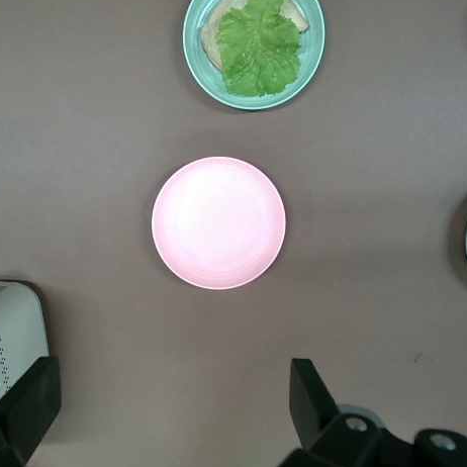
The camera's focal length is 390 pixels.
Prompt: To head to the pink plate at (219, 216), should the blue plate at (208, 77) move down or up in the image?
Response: Down

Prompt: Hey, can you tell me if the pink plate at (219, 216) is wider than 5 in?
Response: Yes

